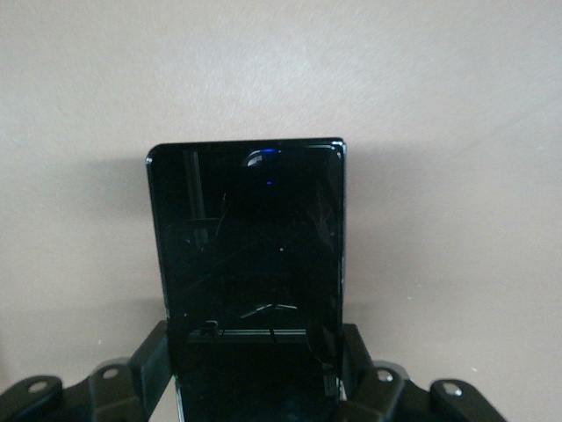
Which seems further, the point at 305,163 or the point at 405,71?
the point at 405,71

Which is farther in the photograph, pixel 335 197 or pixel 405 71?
pixel 405 71

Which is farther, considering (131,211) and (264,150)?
(131,211)

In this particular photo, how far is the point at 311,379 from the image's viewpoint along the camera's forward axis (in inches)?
5.48

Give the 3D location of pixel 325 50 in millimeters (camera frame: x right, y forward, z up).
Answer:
(19, 153, 73)

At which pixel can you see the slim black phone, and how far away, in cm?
(250, 255), 12.8 cm

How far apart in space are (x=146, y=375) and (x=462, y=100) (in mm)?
178

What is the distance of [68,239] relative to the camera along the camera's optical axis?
0.170 metres

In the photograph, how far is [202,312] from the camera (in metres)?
0.133

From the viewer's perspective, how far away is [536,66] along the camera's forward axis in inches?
6.11

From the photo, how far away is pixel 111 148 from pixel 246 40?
3.17 inches

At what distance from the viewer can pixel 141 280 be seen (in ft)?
0.576

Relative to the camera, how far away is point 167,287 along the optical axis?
131 mm

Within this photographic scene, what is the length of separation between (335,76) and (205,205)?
0.085m

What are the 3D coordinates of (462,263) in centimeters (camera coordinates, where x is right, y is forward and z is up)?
(9.3, 17.6, -2.7)

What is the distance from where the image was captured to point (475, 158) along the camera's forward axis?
0.164 m

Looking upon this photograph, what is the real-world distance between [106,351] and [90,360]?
0.45 inches

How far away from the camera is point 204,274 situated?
0.425 ft
